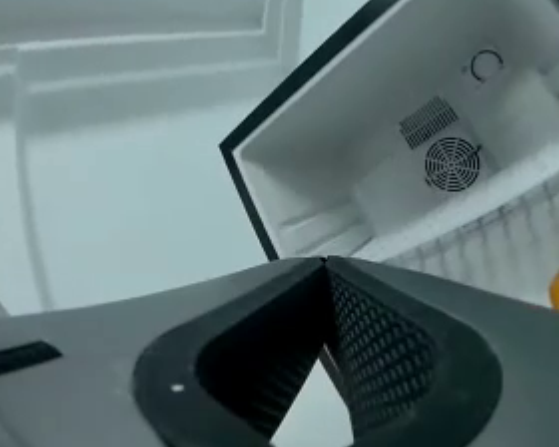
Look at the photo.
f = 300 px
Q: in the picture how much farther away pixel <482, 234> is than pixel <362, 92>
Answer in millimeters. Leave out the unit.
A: 61
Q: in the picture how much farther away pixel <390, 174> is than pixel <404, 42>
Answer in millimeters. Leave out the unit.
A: 215
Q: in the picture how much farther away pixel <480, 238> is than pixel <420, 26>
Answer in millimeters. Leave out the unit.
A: 170
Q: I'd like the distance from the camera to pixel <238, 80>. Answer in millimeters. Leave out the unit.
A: 1058
